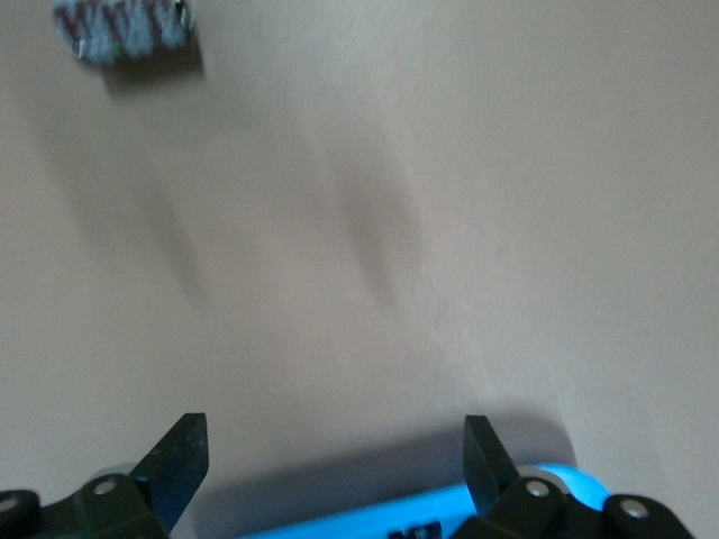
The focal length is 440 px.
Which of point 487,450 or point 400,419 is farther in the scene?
point 400,419

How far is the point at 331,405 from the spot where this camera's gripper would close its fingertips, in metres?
0.073

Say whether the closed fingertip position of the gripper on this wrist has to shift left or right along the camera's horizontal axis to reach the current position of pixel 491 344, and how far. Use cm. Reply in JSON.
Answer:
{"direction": "right", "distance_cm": 7.8}

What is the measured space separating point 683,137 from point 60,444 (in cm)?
36.3

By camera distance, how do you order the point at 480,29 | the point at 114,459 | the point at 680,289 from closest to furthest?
the point at 480,29 → the point at 680,289 → the point at 114,459

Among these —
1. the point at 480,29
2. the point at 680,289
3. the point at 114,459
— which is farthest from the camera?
the point at 114,459

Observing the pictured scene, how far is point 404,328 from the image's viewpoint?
22.7 cm

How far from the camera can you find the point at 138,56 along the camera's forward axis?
7.14 inches

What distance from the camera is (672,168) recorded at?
0.210 m

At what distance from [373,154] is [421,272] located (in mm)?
63

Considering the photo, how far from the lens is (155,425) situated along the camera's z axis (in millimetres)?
239

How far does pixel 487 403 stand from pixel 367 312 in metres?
0.083

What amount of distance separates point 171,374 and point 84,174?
0.360 feet

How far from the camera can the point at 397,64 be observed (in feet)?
0.655

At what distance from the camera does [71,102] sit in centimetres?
20.4

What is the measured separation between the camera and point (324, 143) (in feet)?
0.681

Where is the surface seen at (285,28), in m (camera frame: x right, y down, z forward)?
(-0.035, -0.112, 0.197)

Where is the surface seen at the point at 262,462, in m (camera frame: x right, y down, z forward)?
(-0.057, 0.106, 0.244)

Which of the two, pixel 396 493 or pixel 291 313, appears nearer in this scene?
pixel 291 313

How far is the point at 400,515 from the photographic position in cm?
21.4

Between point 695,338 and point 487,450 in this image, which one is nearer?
point 487,450

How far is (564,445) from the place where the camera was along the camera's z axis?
243 mm

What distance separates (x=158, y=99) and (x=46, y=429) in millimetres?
190

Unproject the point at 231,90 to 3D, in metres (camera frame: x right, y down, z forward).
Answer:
(-0.061, -0.086, 0.202)

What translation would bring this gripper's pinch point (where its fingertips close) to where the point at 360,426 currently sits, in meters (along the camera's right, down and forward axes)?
(0.009, 0.021, 0.075)

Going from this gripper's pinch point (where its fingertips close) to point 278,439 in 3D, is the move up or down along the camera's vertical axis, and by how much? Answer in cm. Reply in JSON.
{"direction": "down", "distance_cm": 3.0}

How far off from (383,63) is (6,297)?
0.735 ft
